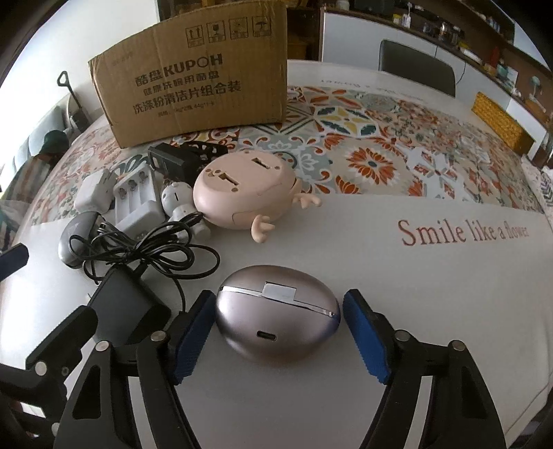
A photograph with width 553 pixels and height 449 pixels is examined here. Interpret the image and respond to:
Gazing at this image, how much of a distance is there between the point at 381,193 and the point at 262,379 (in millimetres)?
169

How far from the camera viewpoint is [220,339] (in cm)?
11.1

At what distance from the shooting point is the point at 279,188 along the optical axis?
12.5 centimetres

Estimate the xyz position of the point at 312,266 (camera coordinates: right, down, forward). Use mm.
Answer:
(21, 18, 135)

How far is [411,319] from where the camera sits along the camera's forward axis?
0.112 meters

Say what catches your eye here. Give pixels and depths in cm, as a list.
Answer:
- silver earbud case (277, 321): 8.8 cm

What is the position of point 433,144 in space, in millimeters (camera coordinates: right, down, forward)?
(221, -134, 227)

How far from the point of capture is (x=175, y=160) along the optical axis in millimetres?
156

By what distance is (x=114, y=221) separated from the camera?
0.523 feet

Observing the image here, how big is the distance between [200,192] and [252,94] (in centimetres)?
13.8

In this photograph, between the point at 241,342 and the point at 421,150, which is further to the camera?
the point at 421,150

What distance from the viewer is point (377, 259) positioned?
0.448 ft

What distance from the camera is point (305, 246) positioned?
143 mm

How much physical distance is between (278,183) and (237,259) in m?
0.056

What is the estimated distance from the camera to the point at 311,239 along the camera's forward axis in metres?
0.145

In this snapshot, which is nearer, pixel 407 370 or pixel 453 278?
pixel 407 370

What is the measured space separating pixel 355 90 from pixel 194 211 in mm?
392

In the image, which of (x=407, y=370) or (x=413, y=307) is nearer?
(x=407, y=370)
